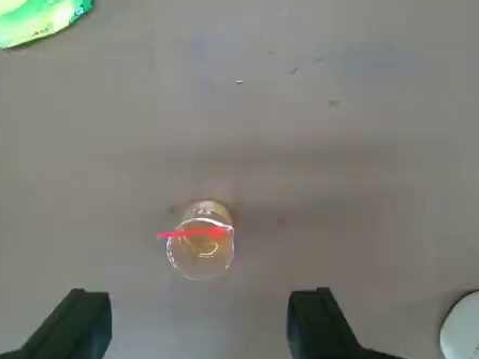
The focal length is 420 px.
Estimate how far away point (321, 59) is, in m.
0.521
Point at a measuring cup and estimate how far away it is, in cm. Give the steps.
Location: (201, 243)
Endpoints: (182, 218), (228, 268)
Apparent size = √((228 − 182)² + (268 − 218)²) = 68 px
Physical size ≈ 8.0 cm
Depth = focal length × physical size / apparent size = 420 × 8.0 / 68 = 49.4 cm
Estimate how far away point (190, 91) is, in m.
0.538
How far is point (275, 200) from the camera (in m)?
0.561
